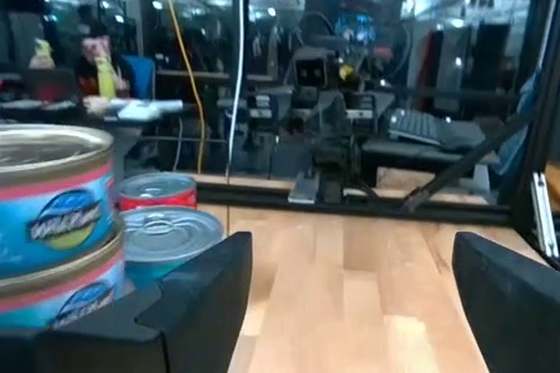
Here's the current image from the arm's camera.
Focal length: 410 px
- remaining end effector advance to the silver-lidded tin at pixel (157, 188) (centimeters): 32.6
- remaining end effector advance to the blue tin at pixel (15, 200) (centimeters): 3.2
- remaining end effector advance to the top tin at pixel (4, 155) (centimeters): 6.9
- the blue tin at pixel (15, 200) lateral offset from jaws (centimeters): left: 11.6
- offset from gripper axis to the top tin at pixel (4, 155) (centimeters): left: 14.5; up: 0.5
